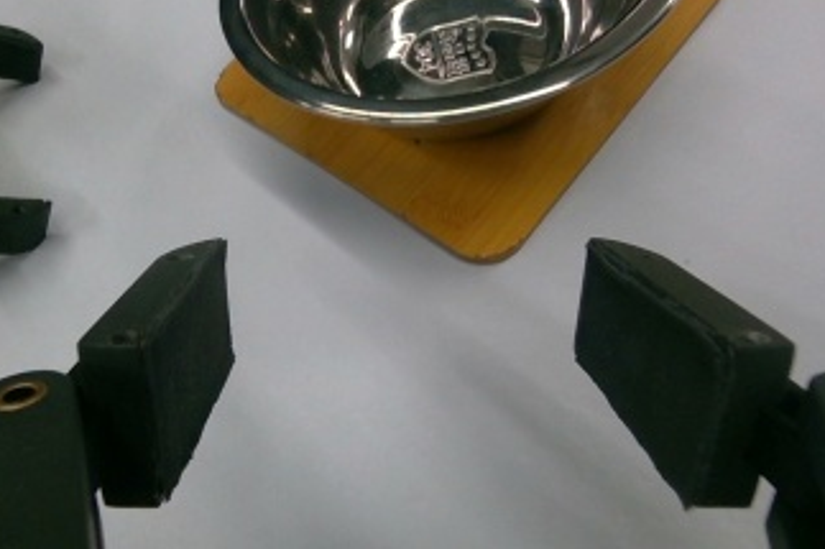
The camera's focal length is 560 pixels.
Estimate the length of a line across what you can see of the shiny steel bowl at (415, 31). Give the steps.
Actual size ≈ 11.2 cm
Edge pixels: (226, 35), (644, 35)
Apparent size = 644 - 226 = 418 px
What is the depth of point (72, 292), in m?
0.20
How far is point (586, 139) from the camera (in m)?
0.17
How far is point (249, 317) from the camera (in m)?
0.18
